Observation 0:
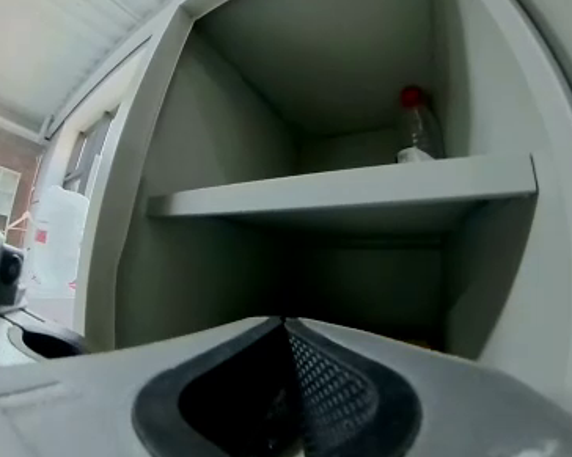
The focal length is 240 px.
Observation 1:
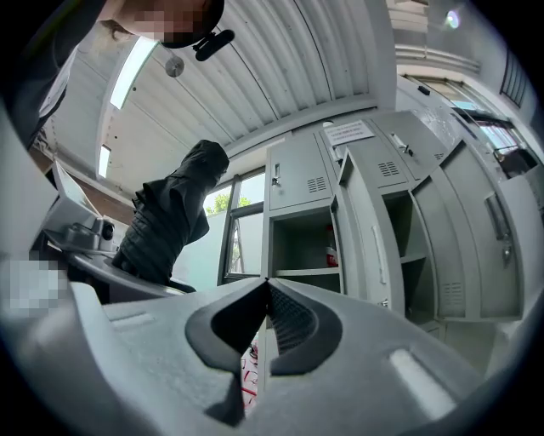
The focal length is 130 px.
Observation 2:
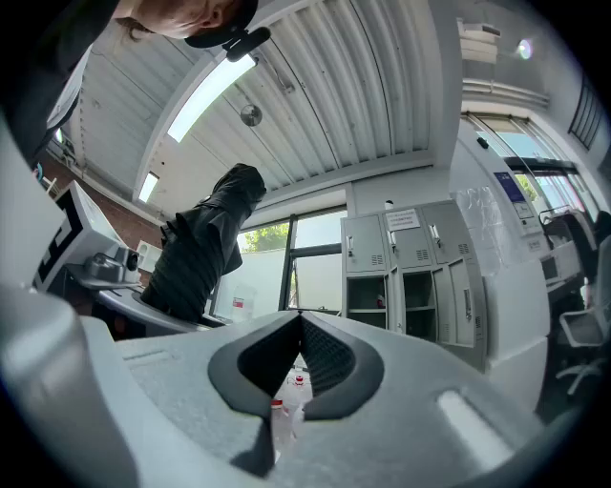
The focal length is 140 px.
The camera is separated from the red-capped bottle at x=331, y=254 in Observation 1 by 56.0 cm.
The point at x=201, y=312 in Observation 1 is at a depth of 5.2 cm.
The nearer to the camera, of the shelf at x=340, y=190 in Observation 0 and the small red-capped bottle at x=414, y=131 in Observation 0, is the shelf.
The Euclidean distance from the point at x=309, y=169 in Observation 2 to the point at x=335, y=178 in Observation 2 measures 39.4 cm.
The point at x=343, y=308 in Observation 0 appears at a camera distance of 42.5 cm.
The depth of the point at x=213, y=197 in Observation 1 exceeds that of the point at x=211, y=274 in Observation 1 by 61.4 cm.
